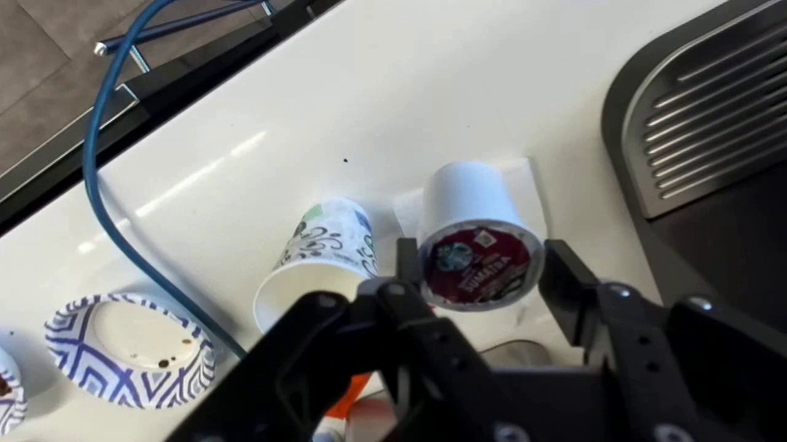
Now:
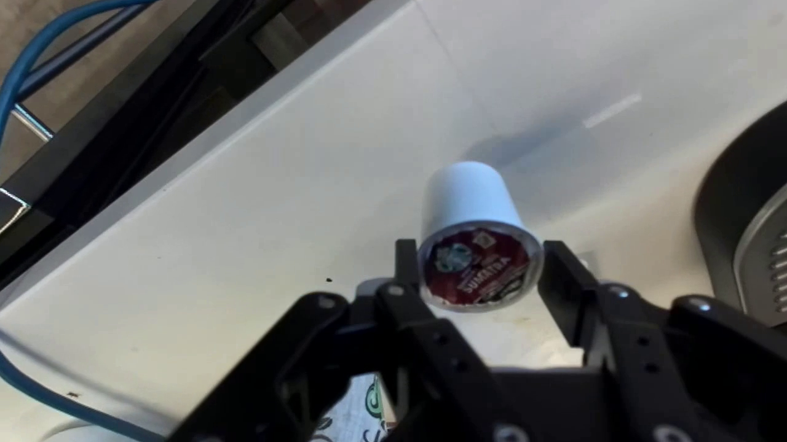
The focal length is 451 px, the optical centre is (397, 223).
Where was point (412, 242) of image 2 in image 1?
on the gripper
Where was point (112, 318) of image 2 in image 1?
[185, 180]
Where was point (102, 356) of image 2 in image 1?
[168, 217]
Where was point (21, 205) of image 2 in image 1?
[134, 99]
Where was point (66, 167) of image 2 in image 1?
[164, 87]
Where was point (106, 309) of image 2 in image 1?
[184, 170]
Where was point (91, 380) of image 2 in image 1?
[153, 242]
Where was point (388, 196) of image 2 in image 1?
[394, 91]
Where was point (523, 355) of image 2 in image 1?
hidden
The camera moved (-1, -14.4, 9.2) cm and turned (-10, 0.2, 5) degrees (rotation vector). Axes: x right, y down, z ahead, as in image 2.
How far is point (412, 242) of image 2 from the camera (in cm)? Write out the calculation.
In image 1: it moves with the camera, so can't triangulate
Depth ≈ 15.9 cm
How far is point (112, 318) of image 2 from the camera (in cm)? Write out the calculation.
In image 1: (185, 180)
Lens distortion: small
With the camera's turn undone = (185, 180) rotated by (10, -0.2, -5) degrees = (170, 118)
Parallax in y = 118 - 318 = -200 px
Pixels from centre = 118 - 223 = -105 px
Depth = (focal length × move down - pixels from centre × move ahead) / parallax = (451 × (-14.4) - (-105) × 9.2) / (-200) = (-6494.4 - (-966)) / (-200) = -5528.4 / (-200) = 27.6 cm
